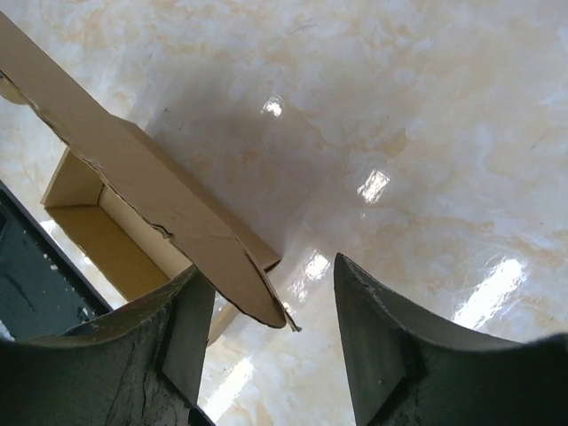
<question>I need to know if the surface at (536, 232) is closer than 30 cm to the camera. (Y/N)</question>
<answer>Y</answer>
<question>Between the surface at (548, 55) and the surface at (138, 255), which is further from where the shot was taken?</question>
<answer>surface at (138, 255)</answer>
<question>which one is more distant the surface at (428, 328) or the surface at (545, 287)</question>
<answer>surface at (545, 287)</answer>
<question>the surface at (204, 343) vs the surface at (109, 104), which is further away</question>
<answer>surface at (109, 104)</answer>
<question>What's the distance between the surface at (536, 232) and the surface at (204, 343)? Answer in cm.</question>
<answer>19.9</answer>
